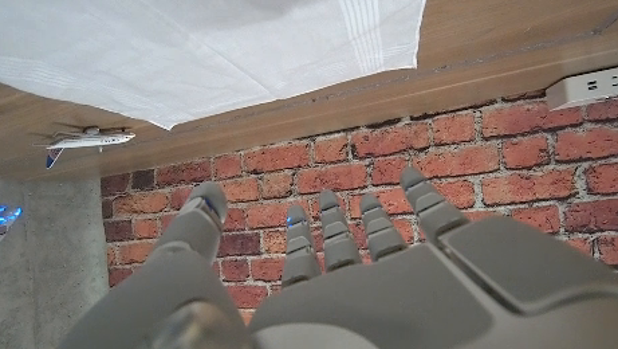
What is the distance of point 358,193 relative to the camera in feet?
2.46

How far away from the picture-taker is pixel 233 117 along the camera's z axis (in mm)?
540

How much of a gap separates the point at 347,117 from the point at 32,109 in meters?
0.53

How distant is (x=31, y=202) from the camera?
819 millimetres

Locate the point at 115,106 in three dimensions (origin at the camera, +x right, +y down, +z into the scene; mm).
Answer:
(-265, -84, 402)

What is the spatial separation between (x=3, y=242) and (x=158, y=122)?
2.140 feet

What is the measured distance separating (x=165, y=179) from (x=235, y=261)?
314 millimetres

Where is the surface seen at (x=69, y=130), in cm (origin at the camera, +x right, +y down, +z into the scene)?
(-39.6, -6.5, 47.9)

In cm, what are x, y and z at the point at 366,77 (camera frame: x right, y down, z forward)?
(8.3, -12.9, 44.6)

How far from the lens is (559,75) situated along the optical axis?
0.59 meters

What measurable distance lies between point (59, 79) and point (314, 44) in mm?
272

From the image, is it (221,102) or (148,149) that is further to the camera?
(148,149)

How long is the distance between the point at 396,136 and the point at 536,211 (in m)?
0.33

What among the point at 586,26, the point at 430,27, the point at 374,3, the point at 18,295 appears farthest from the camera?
the point at 18,295

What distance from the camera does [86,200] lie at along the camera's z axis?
0.98 meters

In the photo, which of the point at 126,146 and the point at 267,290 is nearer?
the point at 126,146

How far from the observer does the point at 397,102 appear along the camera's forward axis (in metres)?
0.60

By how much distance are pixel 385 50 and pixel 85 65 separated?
322 mm

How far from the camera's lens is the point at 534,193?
26.21 inches

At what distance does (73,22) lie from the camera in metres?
0.23

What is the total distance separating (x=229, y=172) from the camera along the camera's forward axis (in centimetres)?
83.3

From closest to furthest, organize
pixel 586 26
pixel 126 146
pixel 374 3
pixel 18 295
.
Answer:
1. pixel 374 3
2. pixel 586 26
3. pixel 126 146
4. pixel 18 295
